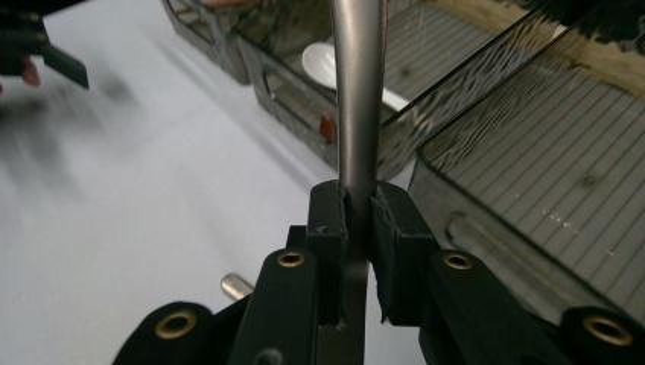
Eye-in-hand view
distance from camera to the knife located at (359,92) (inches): 3
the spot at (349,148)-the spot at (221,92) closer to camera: spot at (349,148)
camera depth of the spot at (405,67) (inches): 13
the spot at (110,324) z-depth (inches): 8
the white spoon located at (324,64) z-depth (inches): 12
